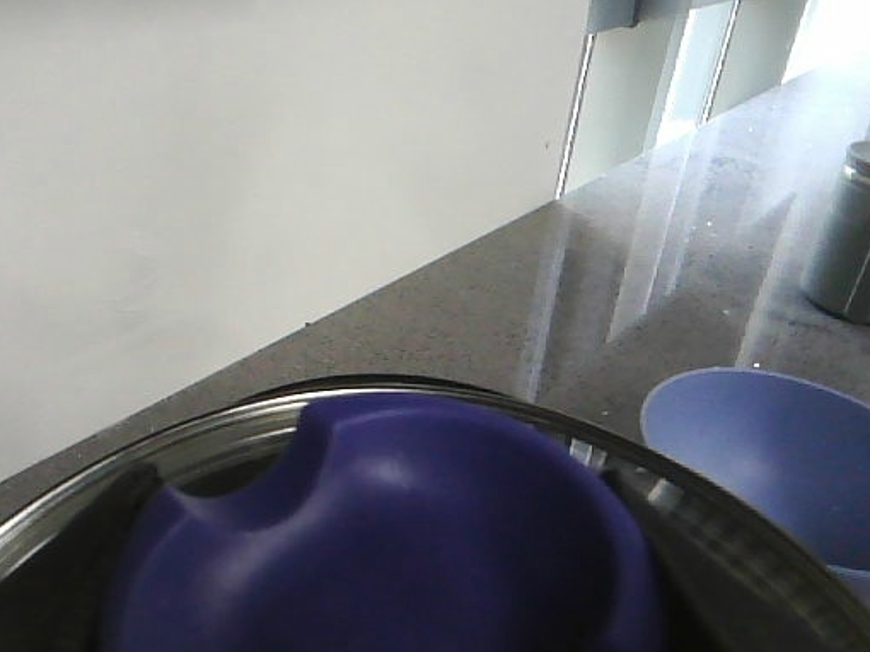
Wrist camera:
How far forward of the tool tip is the blue bowl at (809, 454), along the tool axis? Measure in mm. Answer in a sentence. Answer: Moving straight along its axis, the tool tip reaches the level of the blue bowl at (809, 454) after 316 mm.
To get my fingers lined up with the blue bowl at (809, 454), which way and how far do I move sideways? Measure in mm. Answer in a sentence. Answer: Relative to the jaws, the side-to-side position of the blue bowl at (809, 454) is 250 mm right.
